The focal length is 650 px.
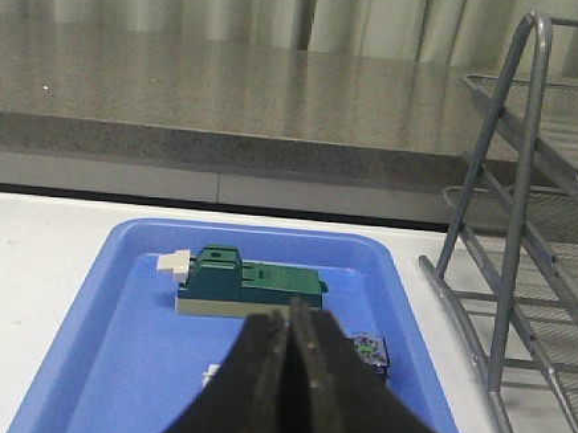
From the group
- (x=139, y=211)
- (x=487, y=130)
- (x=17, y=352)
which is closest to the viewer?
(x=17, y=352)

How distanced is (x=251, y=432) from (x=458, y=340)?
19.73 inches

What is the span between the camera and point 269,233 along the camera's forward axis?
628 millimetres

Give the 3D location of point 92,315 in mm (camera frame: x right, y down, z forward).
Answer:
(-145, 73, 482)

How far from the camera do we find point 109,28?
1254 millimetres

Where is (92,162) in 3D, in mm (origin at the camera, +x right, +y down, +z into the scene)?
(-216, -60, 713)

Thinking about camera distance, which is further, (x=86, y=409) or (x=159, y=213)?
(x=159, y=213)

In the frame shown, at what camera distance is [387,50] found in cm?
128.0

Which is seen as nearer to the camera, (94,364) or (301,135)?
(94,364)

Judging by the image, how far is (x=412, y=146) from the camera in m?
0.724

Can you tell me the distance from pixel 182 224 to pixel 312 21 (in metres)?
0.776

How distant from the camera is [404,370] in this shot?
470mm

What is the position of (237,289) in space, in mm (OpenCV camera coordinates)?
(-41, 59, 527)

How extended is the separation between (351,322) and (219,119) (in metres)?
0.307

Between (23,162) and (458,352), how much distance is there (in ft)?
1.620

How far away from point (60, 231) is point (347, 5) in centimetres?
82.9

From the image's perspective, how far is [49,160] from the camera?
2.333 ft

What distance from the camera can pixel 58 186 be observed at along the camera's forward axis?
72.8 cm

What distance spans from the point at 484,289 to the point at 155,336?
31.4 cm

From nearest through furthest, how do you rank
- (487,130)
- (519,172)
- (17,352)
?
(519,172)
(17,352)
(487,130)

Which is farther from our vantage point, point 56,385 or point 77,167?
point 77,167

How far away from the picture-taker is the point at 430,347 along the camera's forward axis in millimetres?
538

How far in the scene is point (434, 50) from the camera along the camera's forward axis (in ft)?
4.194
